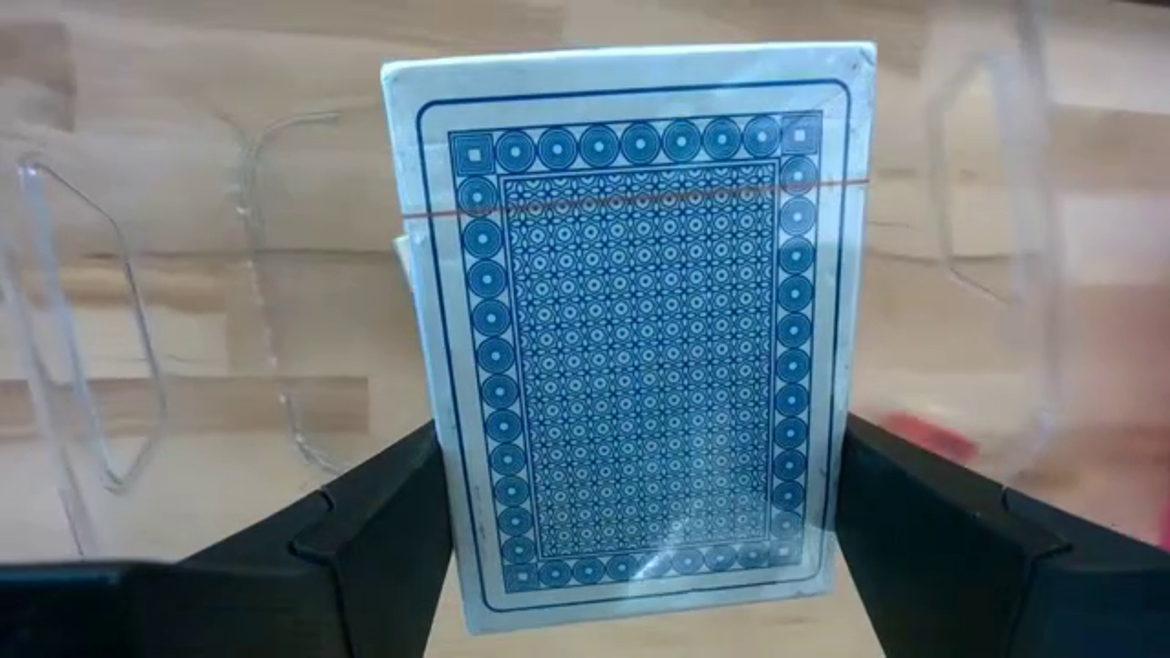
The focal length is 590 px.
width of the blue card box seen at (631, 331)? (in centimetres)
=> 6.1 centimetres.
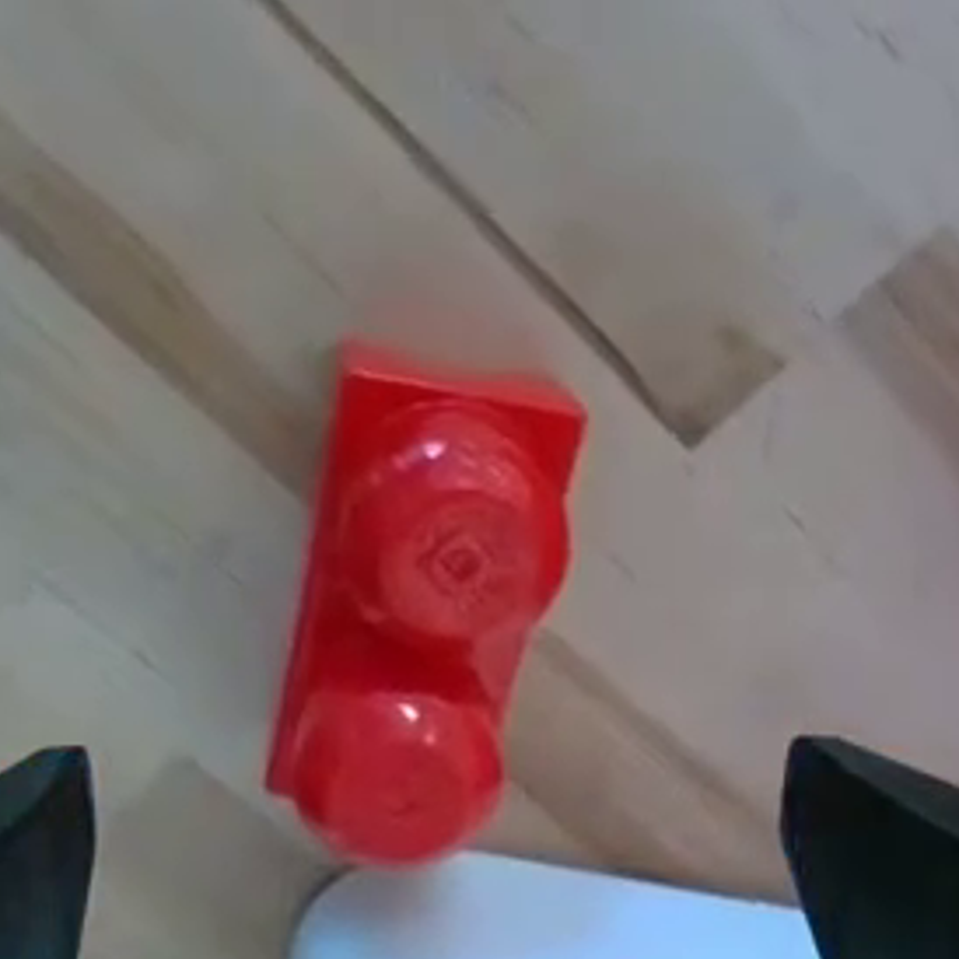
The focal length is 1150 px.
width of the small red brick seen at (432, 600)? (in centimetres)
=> 3.0 centimetres.
